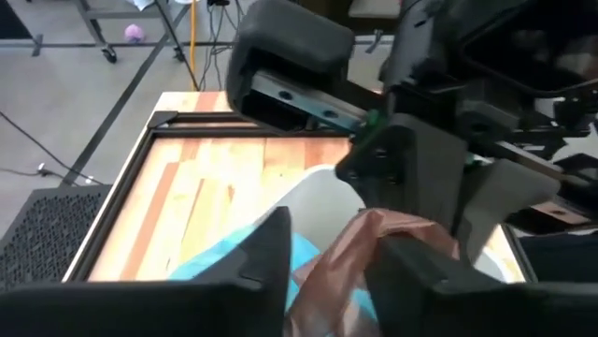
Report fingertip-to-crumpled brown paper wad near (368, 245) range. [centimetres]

Around 2 centimeters.

